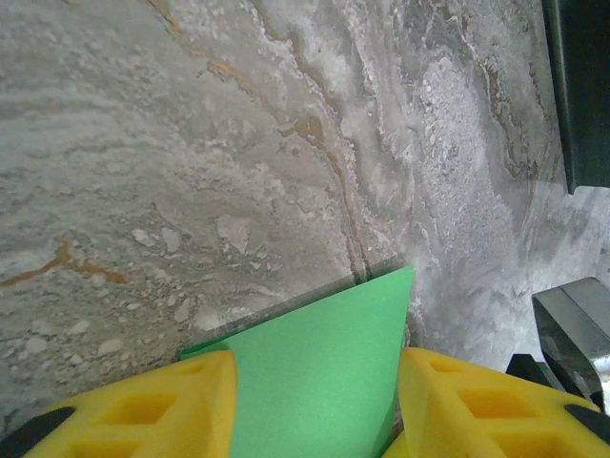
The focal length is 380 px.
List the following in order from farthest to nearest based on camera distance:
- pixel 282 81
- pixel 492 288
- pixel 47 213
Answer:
pixel 492 288, pixel 282 81, pixel 47 213

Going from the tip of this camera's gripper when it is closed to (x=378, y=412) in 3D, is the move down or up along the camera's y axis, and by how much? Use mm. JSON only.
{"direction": "down", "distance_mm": 43}

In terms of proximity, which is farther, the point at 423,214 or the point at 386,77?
the point at 423,214

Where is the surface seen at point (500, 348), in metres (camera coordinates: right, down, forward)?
(0.141, 0.088, 0.273)

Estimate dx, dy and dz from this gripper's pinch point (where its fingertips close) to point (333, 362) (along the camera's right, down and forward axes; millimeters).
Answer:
(7, 10, 34)

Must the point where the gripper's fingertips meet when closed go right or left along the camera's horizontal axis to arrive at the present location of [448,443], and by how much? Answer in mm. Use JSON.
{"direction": "right", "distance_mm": 22}

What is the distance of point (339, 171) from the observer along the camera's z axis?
111 mm

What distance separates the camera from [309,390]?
0.122 meters

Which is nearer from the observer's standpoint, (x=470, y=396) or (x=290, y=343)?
(x=470, y=396)

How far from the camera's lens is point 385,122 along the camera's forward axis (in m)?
0.121

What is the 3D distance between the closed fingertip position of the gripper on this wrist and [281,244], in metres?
0.033

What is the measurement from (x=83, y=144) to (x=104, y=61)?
0.015 m

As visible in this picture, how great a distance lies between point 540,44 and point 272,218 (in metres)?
0.204

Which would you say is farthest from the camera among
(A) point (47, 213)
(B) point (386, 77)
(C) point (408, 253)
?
(C) point (408, 253)

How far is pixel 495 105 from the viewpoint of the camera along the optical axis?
180 mm

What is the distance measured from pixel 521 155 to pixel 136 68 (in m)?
0.220

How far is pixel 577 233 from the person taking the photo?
1.272ft

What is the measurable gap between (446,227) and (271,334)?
0.334ft

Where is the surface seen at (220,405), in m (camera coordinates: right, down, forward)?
(-0.019, 0.038, 0.080)

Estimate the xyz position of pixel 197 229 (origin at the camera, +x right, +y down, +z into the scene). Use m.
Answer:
(-0.025, 0.000, 0.082)

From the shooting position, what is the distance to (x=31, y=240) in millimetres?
61

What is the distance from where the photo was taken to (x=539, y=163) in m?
0.248

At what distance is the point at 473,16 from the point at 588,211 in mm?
365

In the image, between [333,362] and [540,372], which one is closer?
[333,362]

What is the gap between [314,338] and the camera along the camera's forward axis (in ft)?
0.384

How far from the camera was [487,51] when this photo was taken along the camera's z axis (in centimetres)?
16.2

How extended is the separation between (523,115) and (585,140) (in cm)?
9.6
